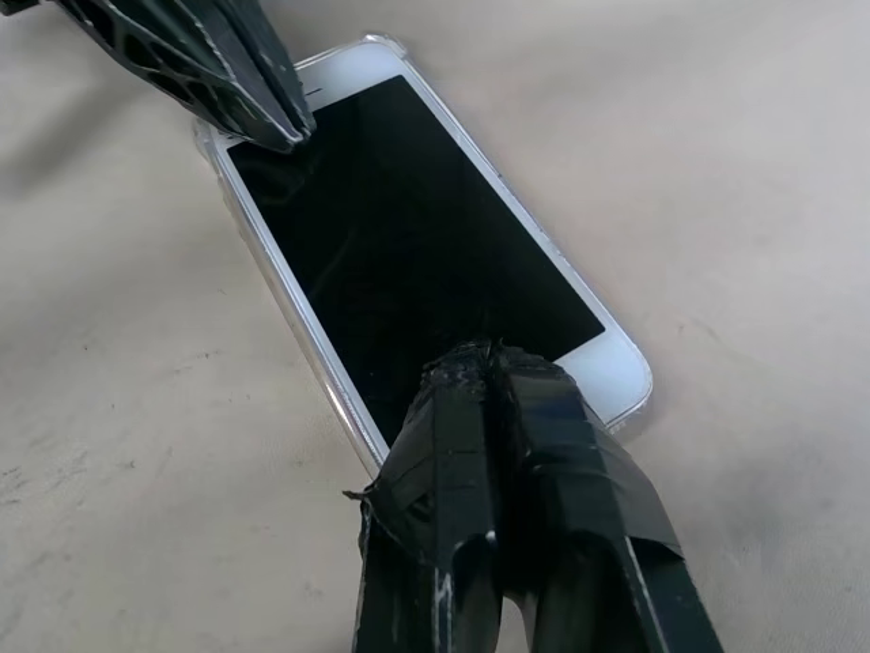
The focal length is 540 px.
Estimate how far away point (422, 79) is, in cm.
14.6
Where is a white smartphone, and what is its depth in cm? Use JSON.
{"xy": [397, 250], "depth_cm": 12.4}
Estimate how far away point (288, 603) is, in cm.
10.5
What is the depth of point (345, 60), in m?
0.148
